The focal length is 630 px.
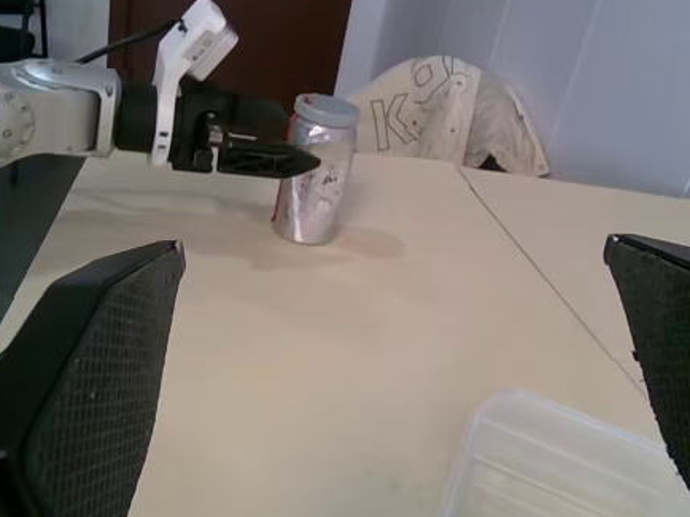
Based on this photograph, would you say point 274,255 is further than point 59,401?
Yes

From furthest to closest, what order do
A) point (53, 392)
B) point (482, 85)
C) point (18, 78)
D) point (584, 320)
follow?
point (482, 85) > point (584, 320) > point (18, 78) > point (53, 392)

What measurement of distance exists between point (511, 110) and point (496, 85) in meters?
0.083

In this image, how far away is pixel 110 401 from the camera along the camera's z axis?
0.073 m

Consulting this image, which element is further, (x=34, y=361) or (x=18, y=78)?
(x=18, y=78)

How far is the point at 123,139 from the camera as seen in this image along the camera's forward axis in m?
0.427

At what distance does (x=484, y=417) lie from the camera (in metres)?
0.326

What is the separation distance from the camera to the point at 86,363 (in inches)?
2.67

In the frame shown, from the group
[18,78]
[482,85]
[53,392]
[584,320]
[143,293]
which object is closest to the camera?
[53,392]

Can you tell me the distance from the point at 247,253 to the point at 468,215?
25.8cm

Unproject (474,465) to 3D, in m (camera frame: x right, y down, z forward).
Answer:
(0.065, 0.103, 0.321)

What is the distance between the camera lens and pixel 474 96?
1347 millimetres

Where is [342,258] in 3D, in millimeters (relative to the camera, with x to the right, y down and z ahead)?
(-2, -1, 493)

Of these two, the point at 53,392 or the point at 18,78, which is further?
the point at 18,78

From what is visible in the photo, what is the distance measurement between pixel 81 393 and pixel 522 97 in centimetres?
143.2

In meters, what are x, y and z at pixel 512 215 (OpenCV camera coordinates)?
(0.175, -0.045, 0.656)

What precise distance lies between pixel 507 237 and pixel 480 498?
0.339 meters

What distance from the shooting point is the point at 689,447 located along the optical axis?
0.265ft

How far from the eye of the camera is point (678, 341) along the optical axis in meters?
0.083

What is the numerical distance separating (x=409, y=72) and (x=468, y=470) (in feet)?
4.225

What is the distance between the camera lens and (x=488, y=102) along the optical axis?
52.18 inches

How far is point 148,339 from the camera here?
0.283 feet

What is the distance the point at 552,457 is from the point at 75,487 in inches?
12.32
